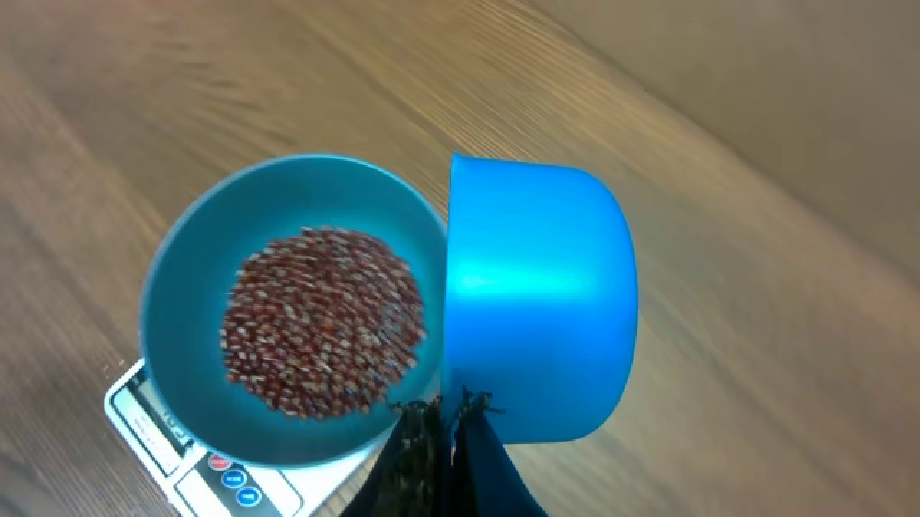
The remaining forward travel before the fingers are even with the white scale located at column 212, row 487 is 0.13 m.
The remaining forward travel before the fingers are even with the bright blue bowl located at column 292, row 193 is 0.21 m.
The vertical component of the white scale's offset from the gripper axis, in the wrist image, is 0.18 m down.
The lateral move that lines the hand up with the bright blue bowl located at column 292, row 193 is 0.10 m left.
Compared with the jaws, the white scale is off to the left.
